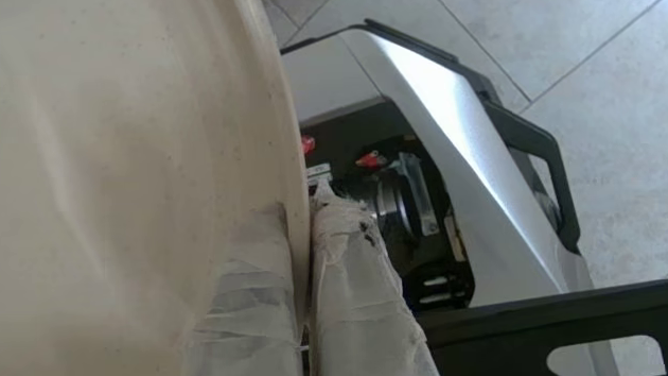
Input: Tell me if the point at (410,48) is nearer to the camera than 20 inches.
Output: no
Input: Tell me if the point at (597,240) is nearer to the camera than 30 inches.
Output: no
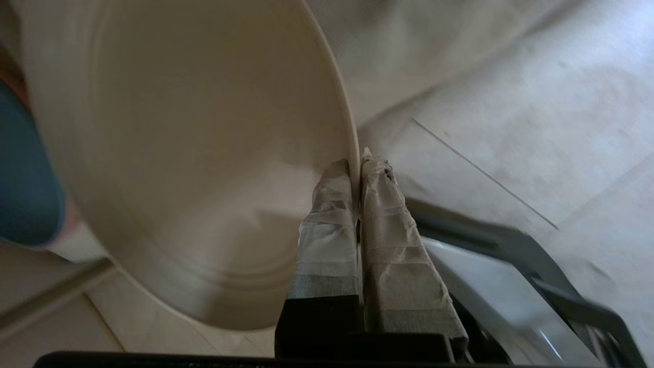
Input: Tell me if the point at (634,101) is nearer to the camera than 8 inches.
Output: no
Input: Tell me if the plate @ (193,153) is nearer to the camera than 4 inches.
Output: no
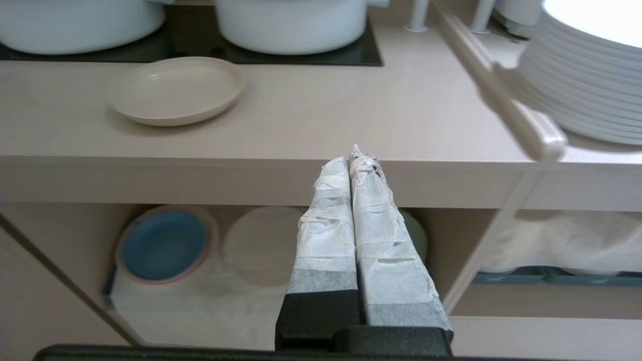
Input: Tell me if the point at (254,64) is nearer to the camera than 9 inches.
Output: no
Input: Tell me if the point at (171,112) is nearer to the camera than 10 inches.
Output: no
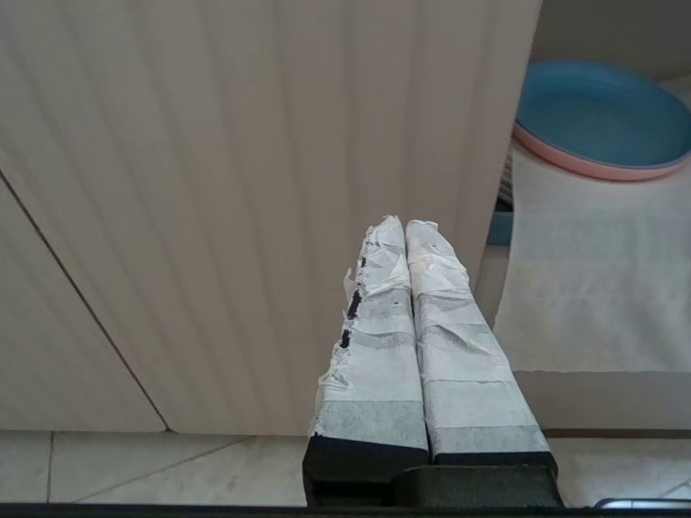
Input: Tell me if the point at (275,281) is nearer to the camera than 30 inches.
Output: yes
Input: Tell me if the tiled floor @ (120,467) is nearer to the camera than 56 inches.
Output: yes
